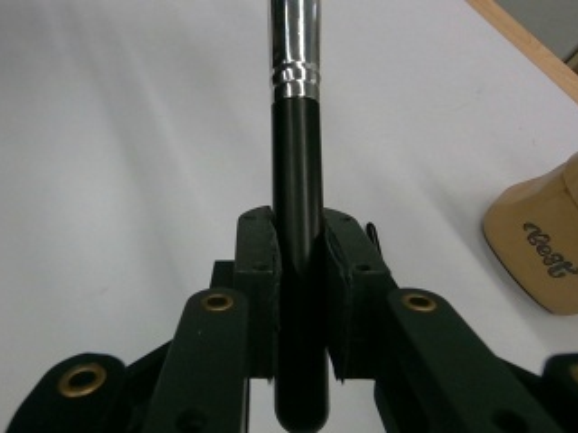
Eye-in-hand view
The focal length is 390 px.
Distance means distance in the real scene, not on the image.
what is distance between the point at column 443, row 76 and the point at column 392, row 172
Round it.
It comes to 5in.
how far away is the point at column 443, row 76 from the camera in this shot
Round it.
14in.
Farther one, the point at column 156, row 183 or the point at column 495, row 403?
Probably the point at column 156, row 183.
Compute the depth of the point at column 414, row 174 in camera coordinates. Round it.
Its depth is about 11in.
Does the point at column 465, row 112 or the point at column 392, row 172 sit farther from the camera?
That's the point at column 465, row 112.
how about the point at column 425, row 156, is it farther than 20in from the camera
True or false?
false
